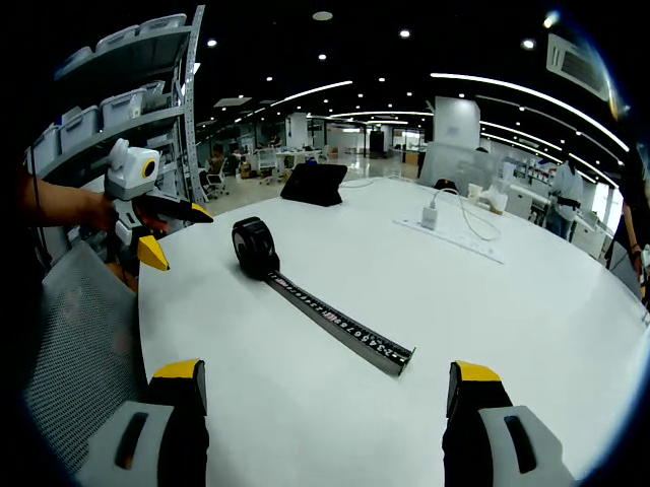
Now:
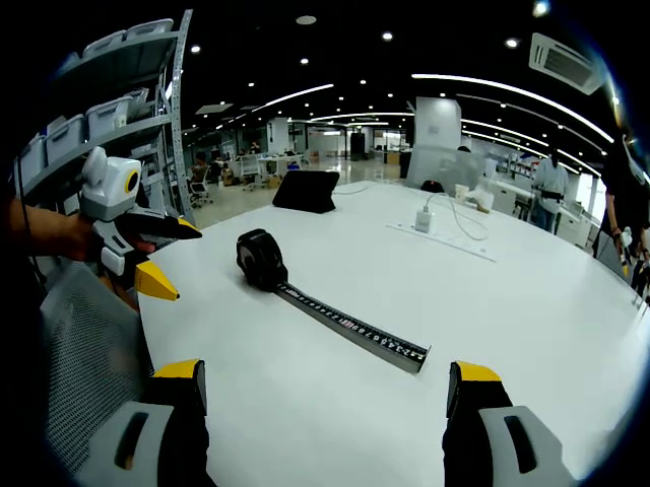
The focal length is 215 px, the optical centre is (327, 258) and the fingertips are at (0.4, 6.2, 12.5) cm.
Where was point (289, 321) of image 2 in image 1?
[276, 310]
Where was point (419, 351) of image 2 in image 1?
[402, 352]
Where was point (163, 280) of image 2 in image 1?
[157, 253]
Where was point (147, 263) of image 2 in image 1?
[149, 237]
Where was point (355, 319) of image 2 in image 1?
[339, 312]
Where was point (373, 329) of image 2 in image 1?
[356, 324]
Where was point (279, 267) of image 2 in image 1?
[271, 255]
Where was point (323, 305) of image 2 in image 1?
[309, 296]
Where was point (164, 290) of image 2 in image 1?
[156, 261]
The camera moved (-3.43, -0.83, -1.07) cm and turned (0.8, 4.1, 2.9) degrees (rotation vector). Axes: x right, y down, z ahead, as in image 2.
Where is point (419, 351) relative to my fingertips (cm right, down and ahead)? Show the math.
In image 1: (402, 352)
Lens distortion: too large to triangulate
Estimated depth: about 20.3 cm
Right of the camera: about 9.9 cm
Down from the camera: about 10.1 cm
Offset = (right, down, depth) - fingertips = (9.9, 10.1, 20.3) - (0.4, 6.2, 12.5) = (9.5, 3.9, 7.8) cm
Between the fingers? no
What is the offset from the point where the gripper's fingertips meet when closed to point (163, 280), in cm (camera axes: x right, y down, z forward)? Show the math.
In image 1: (157, 253)
Lens distortion: too large to triangulate
Estimated depth: about 14.9 cm
Right of the camera: about -14.6 cm
Down from the camera: about 1.9 cm
Offset = (right, down, depth) - fingertips = (-14.6, 1.9, 14.9) - (0.4, 6.2, 12.5) = (-15.0, -4.3, 2.4) cm
Between the fingers? no
